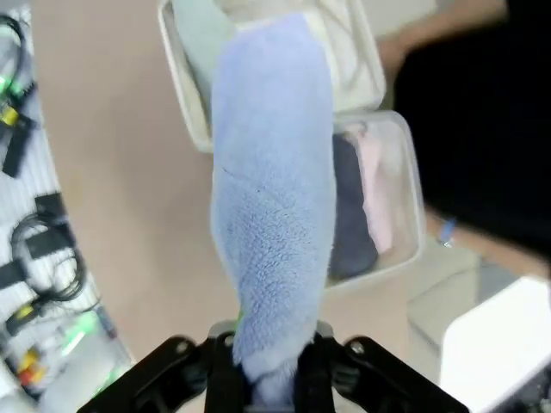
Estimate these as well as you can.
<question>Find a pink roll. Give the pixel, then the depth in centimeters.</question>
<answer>(375, 198), 48.9 cm</answer>
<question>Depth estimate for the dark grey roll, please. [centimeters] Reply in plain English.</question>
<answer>Approximately 41.2 cm.</answer>
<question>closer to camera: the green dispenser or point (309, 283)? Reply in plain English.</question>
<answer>I can't see the green dispenser here.</answer>
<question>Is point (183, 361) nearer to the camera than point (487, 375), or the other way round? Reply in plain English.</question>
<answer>Point (183, 361), it seems.</answer>
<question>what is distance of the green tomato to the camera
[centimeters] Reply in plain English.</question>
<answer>The camera can't see the green tomato from here.</answer>
